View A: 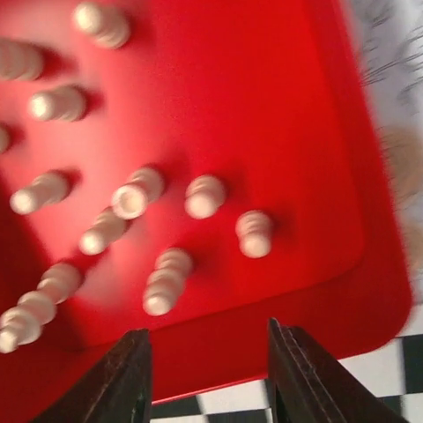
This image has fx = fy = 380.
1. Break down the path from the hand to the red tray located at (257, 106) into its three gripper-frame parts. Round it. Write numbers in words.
Two centimetres right, then four centimetres up, then ten centimetres forward.
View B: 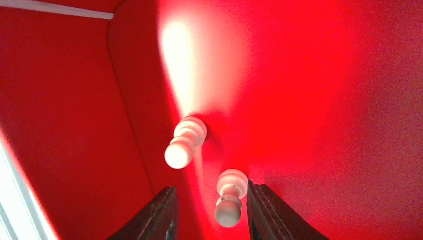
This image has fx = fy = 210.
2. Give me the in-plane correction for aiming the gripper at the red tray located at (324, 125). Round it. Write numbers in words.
Five centimetres right, then three centimetres up.
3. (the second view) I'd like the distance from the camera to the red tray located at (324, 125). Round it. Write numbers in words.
Nine centimetres.
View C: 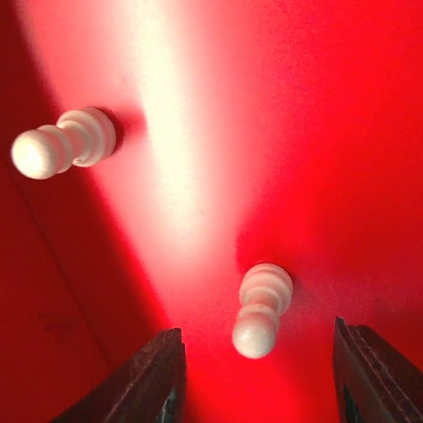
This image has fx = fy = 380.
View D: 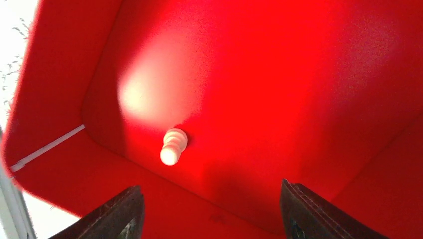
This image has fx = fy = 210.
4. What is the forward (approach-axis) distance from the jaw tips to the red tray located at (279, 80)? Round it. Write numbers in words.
Six centimetres.
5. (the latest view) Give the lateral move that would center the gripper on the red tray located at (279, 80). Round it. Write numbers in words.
Four centimetres right.
